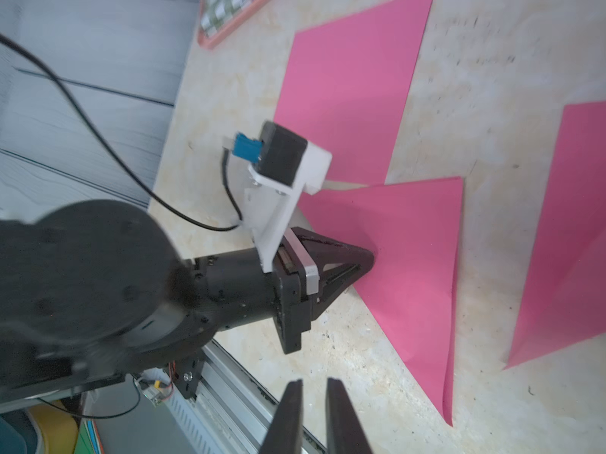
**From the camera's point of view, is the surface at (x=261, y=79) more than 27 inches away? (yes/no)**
No.

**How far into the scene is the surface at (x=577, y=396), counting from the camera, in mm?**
Maybe 144 millimeters.

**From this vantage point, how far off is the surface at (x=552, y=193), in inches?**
About 6.6 inches.

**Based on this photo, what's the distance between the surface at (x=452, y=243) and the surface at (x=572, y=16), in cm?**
I get 16.8 centimeters.

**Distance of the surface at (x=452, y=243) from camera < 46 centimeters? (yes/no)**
Yes.

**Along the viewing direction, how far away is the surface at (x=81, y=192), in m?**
I'd estimate 0.576 meters.

